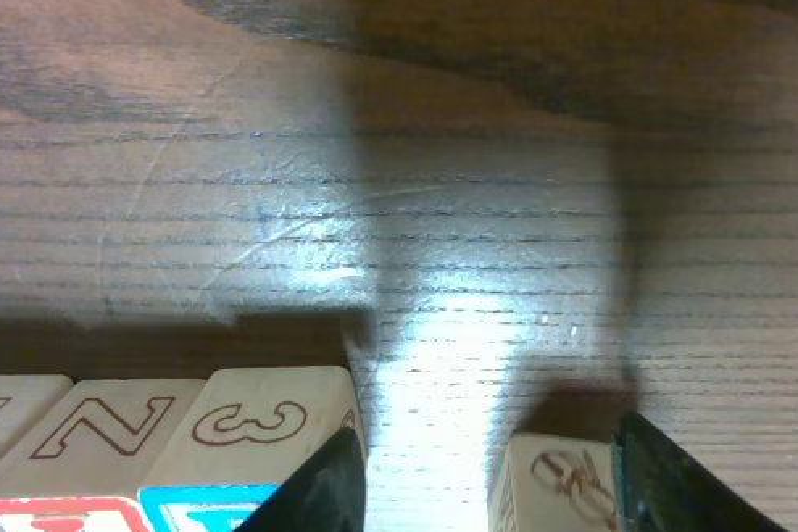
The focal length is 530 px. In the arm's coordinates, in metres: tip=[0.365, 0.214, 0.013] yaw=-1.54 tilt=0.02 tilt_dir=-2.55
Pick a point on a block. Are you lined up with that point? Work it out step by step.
Block: at (268, 413)
Spot straight below the gripper: (475, 392)
Error right in the picture ≈ -0.039 m
Error up in the picture ≈ 0.006 m, ignoring height (the point only appears below the landing spot because of the viewpoint)
Picture right, in the arm's axes = (cos(yaw), sin(yaw)) = (cos(-1.54), sin(-1.54)) = (0.031, -1.000)
Picture up, in the arm's axes = (-sin(yaw), cos(yaw)) = (1.000, 0.031)
Move = error right × picture right + error up × picture up = -0.039 × (0.031, -1.000) + 0.006 × (1.000, 0.031) = (0.005, 0.039) m
Goal = tip + move = (0.365, 0.214) + (0.005, 0.039) = (0.370, 0.253) m
Distance to move = √(0.005² + 0.039²) = 0.039 m
Lined up (within 0.02 m)? 0.039 ≥ 0.02, so no
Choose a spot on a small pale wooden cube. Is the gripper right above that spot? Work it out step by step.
Small pale wooden cube: at (555, 529)
Spot straight below the gripper: (475, 392)
Error right in the picture ≈ 0.016 m
Error up in the picture ≈ -0.013 m
Picture right, in the arm's axes = (cos(yaw), sin(yaw)) = (cos(-1.54), sin(-1.54)) = (0.031, -1.000)
Picture up, in the arm's axes = (-sin(yaw), cos(yaw)) = (1.000, 0.031)
Move = error right × picture right + error up × picture up = 0.016 × (0.031, -1.000) + (-0.013) × (1.000, 0.031) = (-0.013, -0.016) m
Goal = tip + move = (0.365, 0.214) + (-0.013, -0.016) = (0.352, 0.198) m
Distance to move = √((-0.013)² + (-0.016)²) = 0.021 m
Lined up (within 0.02 m)? 0.021 ≥ 0.02, so no
